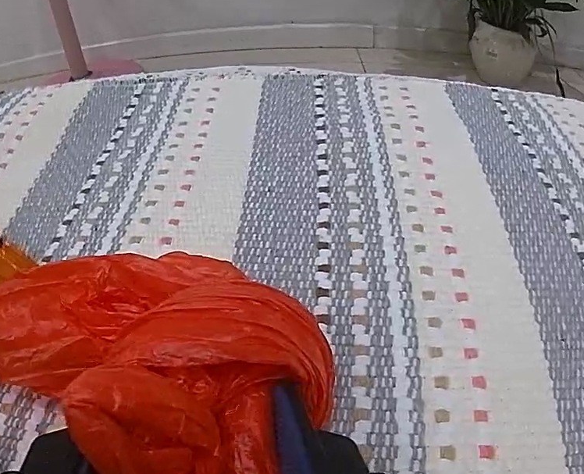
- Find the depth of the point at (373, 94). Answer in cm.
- 29.5 cm.
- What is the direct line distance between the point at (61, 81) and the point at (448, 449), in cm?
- 149.4 cm.
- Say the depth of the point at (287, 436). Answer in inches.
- 3.7 in.
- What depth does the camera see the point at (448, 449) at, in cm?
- 13.6 cm.
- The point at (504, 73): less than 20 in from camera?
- Nope.
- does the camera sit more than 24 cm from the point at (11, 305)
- Nope.
